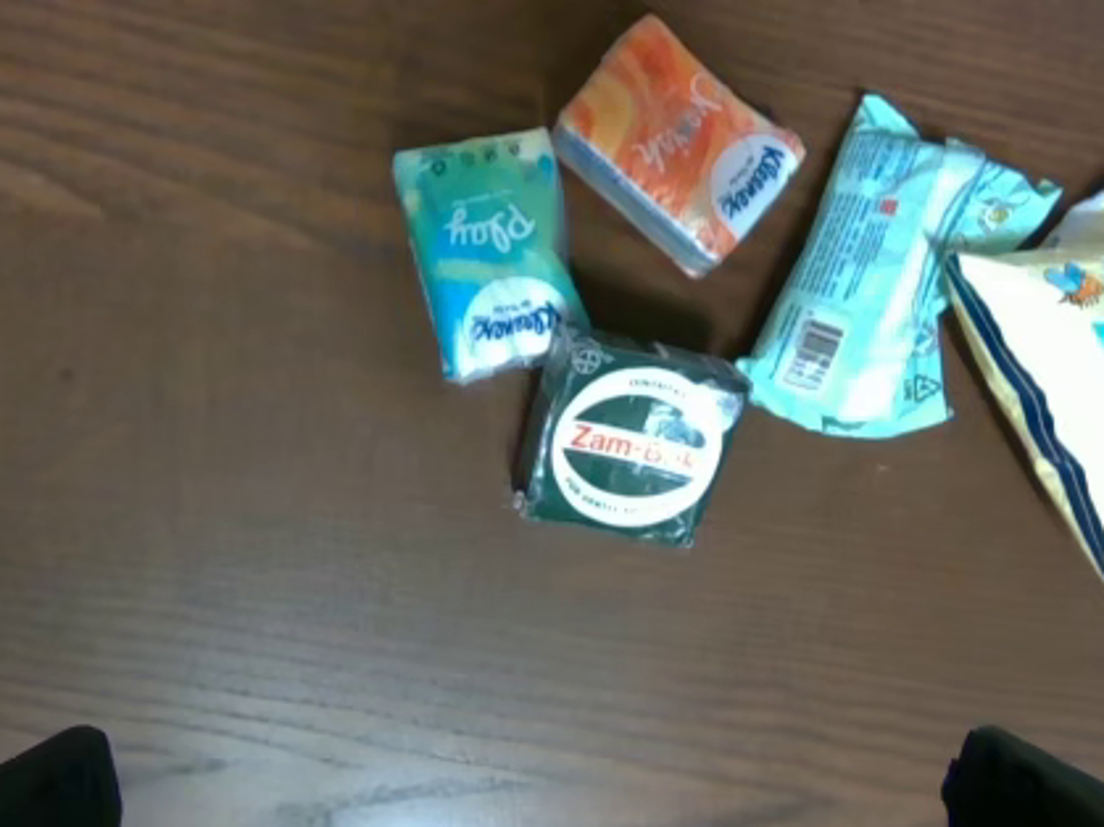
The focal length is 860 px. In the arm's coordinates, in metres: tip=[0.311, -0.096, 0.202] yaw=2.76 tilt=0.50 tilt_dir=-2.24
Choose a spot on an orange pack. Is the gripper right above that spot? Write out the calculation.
Orange pack: pixel (683, 156)
Going straight down, the gripper lands at: (435, 581)
Gap right in the picture ≈ 0.079 m
Gap up in the picture ≈ 0.144 m
Picture right, in the arm's axes = (cos(yaw), sin(yaw)) = (cos(2.76), sin(2.76)) = (-0.928, 0.372)
Picture up, in the arm's axes = (-sin(yaw), cos(yaw)) = (-0.372, -0.928)
Move = gap right · picture right + gap up · picture up = 0.079 · (-0.928, 0.372) + 0.144 · (-0.372, -0.928) = (-0.127, -0.104) m
Target = tip + move = (0.311, -0.096) + (-0.127, -0.104) = (0.184, -0.200) m
Length of the move = √((-0.127)² + (-0.104)²) = 0.164 m
Lined up (within 0.02 m)? 0.164 ≥ 0.02, so no
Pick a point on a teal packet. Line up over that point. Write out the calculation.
Teal packet: pixel (923, 198)
Going straight down, the gripper lands at: (435, 581)
Gap right in the picture ≈ 0.164 m
Gap up in the picture ≈ 0.134 m
Picture right, in the arm's axes = (cos(yaw), sin(yaw)) = (cos(2.76), sin(2.76)) = (-0.928, 0.372)
Picture up, in the arm's axes = (-sin(yaw), cos(yaw)) = (-0.372, -0.928)
Move = gap right · picture right + gap up · picture up = 0.164 · (-0.928, 0.372) + 0.134 · (-0.372, -0.928) = (-0.202, -0.063) m
Target = tip + move = (0.311, -0.096) + (-0.202, -0.063) = (0.109, -0.159) m
Length of the move = √((-0.202)² + (-0.063)²) = 0.212 m
Lined up to begin with (within 0.02 m)? 0.212 ≥ 0.02, so no
